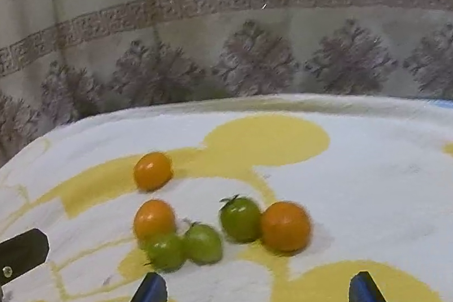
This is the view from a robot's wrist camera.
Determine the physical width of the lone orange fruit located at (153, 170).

4.2 centimetres

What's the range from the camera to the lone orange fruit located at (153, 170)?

34.1 centimetres

